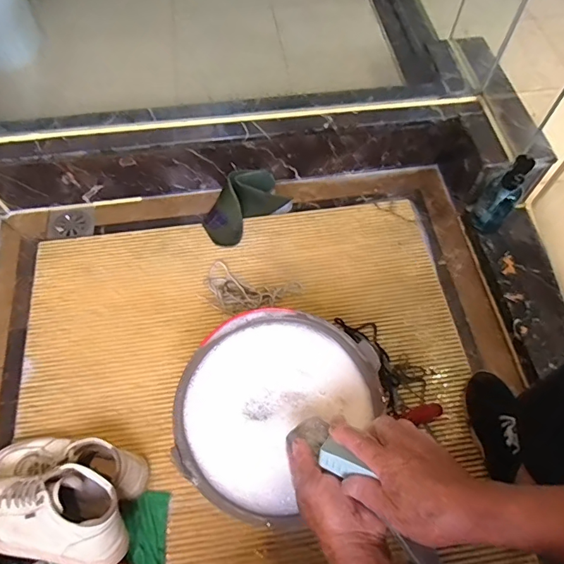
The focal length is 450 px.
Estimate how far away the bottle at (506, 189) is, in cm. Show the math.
Edges: (531, 157), (476, 229)
Physical size ≈ 17.5 cm
Size in the image = √((531 − 476)² + (229 − 157)²) = 91 px
Depth = focal length × physical size ÷ size in the image = 450 × 17.5 ÷ 91 = 86.5 cm
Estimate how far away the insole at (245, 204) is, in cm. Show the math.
Edges: (204, 228), (274, 179)
Physical size ≈ 18.0 cm
Size in the image = √((274 − 204)² + (228 − 179)²) = 85 px
Depth = focal length × physical size ÷ size in the image = 450 × 18.0 ÷ 85 = 95.3 cm
